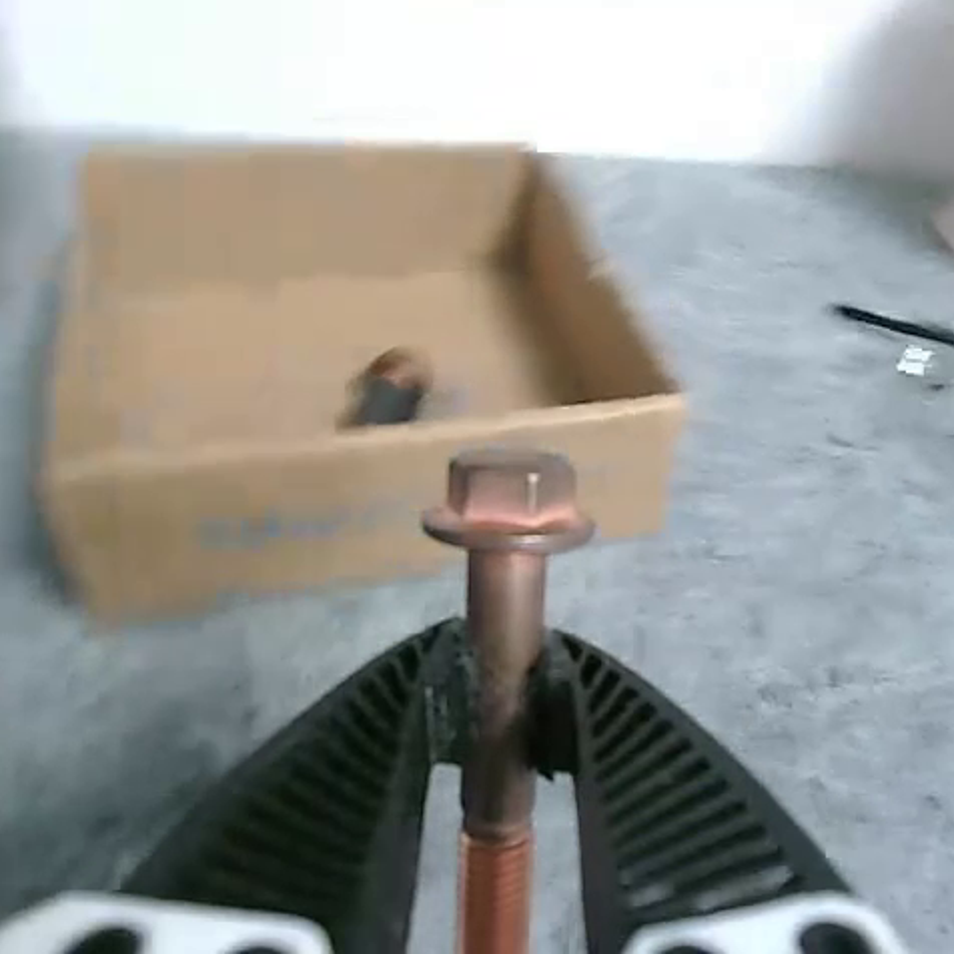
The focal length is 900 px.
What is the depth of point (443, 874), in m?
0.190
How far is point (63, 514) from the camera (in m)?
0.195
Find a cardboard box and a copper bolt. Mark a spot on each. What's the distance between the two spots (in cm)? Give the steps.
Cardboard box: pixel (197, 492), depth ~ 20.3 cm
Copper bolt: pixel (502, 522), depth ~ 11.1 cm
Difference in the image plane ~ 7.4 cm
Depth difference = 20.3 - 11.1 = 9.2 cm
Straight-line distance = sqrt(difference in the image plane**2 + depth difference**2) = sqrt(7.4**2 + 9.2**2) = 11.8 cm
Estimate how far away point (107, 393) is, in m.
0.270
